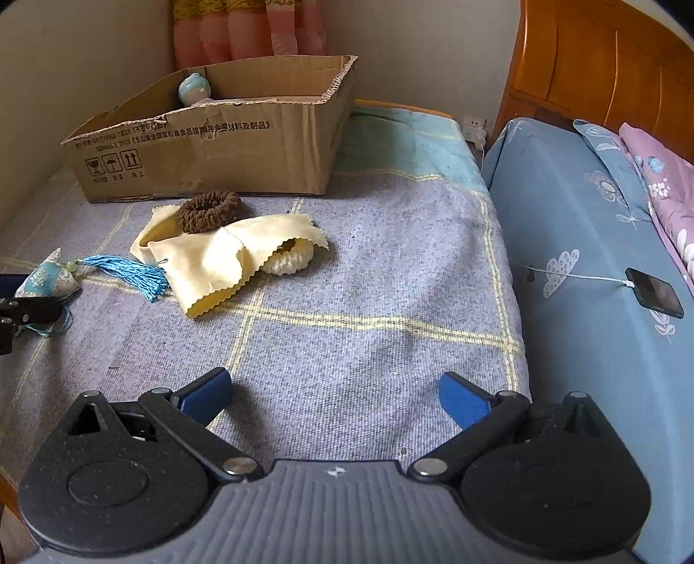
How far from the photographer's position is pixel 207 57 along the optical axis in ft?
1.80

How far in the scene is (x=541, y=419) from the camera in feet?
0.24

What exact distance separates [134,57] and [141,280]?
609 millimetres

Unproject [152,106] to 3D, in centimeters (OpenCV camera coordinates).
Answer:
(-23.9, -24.7, 31.2)

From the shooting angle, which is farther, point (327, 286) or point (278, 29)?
point (278, 29)

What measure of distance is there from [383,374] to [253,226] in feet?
0.40

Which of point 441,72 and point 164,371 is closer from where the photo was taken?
point 164,371

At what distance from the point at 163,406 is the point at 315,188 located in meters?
0.19

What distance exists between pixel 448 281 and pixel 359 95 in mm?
1056

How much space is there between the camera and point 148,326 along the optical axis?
0.17 metres

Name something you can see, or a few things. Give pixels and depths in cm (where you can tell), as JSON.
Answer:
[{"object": "cable", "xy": [593, 277]}, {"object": "cloth", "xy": [217, 260], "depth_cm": 18.6}, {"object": "box", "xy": [208, 143], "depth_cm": 20.3}, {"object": "cream scrunchie", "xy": [291, 258], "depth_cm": 18.8}, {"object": "wooden headboard", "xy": [607, 74]}]

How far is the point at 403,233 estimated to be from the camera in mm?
218

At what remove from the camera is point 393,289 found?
187mm

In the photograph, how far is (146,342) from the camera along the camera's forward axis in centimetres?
16.3

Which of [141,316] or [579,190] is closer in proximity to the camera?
[141,316]

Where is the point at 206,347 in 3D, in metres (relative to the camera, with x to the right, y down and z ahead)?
(-0.071, 0.027, 0.163)

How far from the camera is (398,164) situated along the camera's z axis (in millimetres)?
278

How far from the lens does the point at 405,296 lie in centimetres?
18.2
